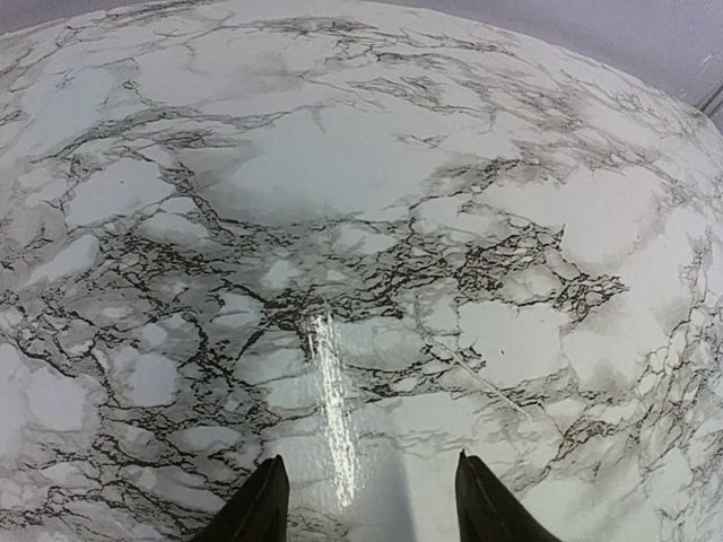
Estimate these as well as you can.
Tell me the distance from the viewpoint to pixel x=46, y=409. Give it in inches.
Pixel x=46, y=409 sits about 4.2 inches away.

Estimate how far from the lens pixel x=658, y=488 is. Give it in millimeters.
Pixel x=658, y=488 sits about 142 millimeters away.

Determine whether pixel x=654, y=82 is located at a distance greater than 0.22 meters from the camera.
yes

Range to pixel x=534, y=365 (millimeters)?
I'd say 162 millimeters.

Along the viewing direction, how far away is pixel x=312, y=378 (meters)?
Roughly 0.140 meters from the viewpoint.

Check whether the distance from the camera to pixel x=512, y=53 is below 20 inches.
yes

